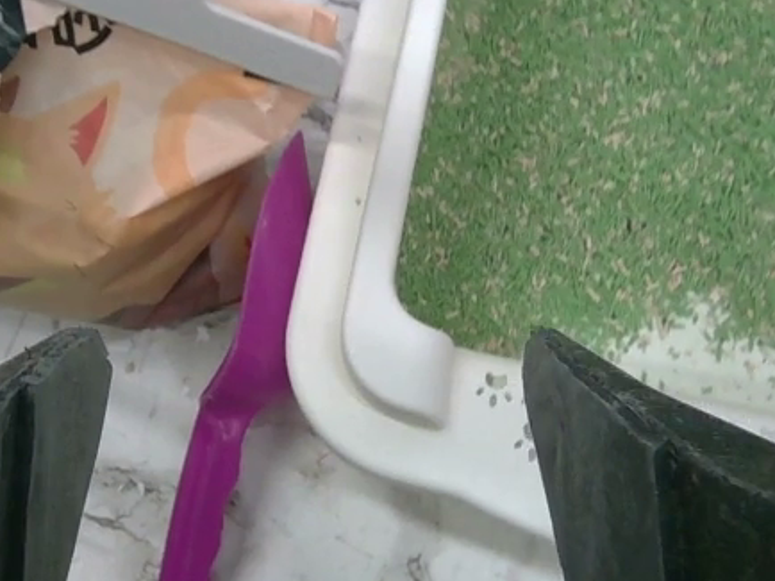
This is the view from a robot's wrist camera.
To drag the bag @ <49, 181> across to the scoop handle @ <211, 462>, does it go up or down in the image?
A. down B. up
Answer: A.
Is the scoop handle @ <211, 462> placed to the right of the hand?
A. Yes B. No
Answer: B.
left or right: which way does the bag @ <49, 181> go to reach the scoop handle @ <211, 462>?
A. left B. right
Answer: B.
In the camera image, which side of the magenta scoop @ <249, 385> is the hand on: right or left?
A. right B. left
Answer: A.
The bag @ <49, 181> stays where it is. Does the magenta scoop @ <249, 385> need to move up or down in the image to get there?
A. down B. up
Answer: B.
